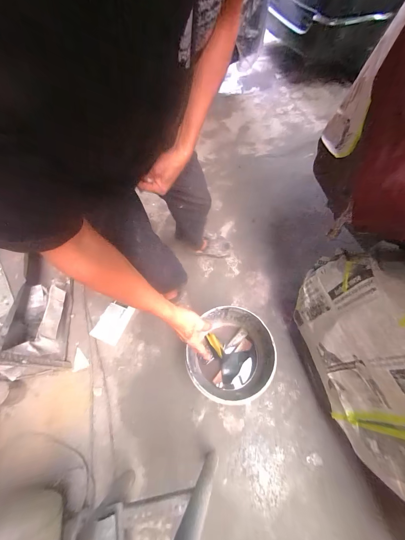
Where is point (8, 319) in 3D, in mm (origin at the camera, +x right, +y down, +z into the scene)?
(-710, 183, 783)

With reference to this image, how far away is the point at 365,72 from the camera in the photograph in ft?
1.740

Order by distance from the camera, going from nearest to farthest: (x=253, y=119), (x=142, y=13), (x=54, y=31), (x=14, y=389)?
1. (x=54, y=31)
2. (x=142, y=13)
3. (x=14, y=389)
4. (x=253, y=119)

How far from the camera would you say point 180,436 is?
90.8cm

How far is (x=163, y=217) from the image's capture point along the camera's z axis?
4.738 ft

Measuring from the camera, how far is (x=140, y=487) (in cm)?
82.4

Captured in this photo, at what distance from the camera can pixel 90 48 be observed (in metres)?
0.305

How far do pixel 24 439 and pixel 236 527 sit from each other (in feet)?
2.976

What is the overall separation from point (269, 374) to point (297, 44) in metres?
2.788

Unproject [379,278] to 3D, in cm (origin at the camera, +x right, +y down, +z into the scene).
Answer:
(43.8, 2.1, 52.8)

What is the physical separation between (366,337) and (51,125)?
0.803m

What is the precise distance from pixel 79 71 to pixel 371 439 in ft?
3.598

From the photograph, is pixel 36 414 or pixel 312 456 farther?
pixel 36 414

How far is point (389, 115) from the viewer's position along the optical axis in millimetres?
459

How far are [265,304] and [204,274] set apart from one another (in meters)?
0.374

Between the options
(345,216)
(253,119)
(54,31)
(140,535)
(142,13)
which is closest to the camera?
(54,31)

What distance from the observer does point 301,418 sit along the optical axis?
892 millimetres

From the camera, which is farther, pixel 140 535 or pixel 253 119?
pixel 253 119

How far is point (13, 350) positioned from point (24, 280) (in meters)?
0.275

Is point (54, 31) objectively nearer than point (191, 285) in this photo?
Yes

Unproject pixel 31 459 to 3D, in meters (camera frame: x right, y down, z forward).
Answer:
(-0.685, 0.761, 0.856)

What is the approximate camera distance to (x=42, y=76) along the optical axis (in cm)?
28.3

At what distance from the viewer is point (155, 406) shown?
967 mm
